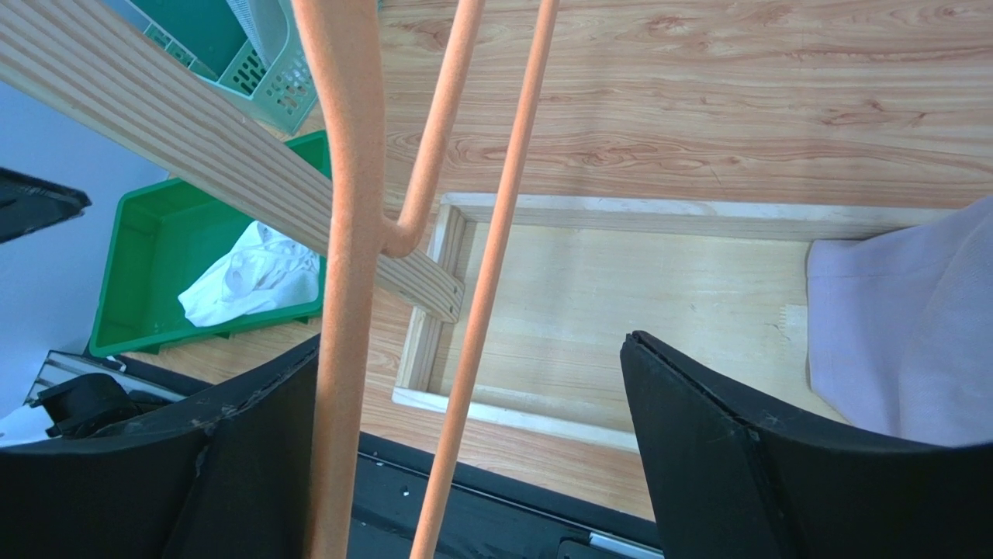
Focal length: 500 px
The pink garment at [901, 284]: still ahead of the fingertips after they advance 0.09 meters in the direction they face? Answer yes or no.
yes
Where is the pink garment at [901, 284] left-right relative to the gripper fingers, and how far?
Close to 34.8 centimeters to the right.
